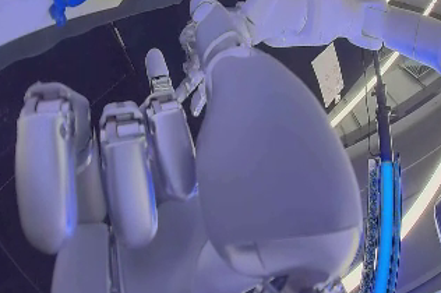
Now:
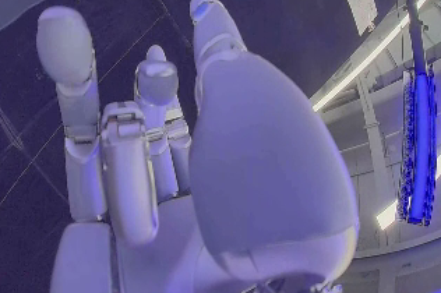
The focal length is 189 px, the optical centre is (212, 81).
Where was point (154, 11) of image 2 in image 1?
[119, 70]
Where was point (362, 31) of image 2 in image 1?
[328, 103]
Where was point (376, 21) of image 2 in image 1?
[342, 93]
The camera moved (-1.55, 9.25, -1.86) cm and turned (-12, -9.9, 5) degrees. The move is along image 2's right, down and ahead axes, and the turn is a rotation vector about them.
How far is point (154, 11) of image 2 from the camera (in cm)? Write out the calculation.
In image 1: (119, 70)
Lens distortion: too large to triangulate
Depth ≈ 93.1 cm
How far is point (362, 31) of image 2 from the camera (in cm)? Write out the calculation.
In image 1: (328, 103)
Lens distortion: too large to triangulate
Depth ≈ 101.9 cm
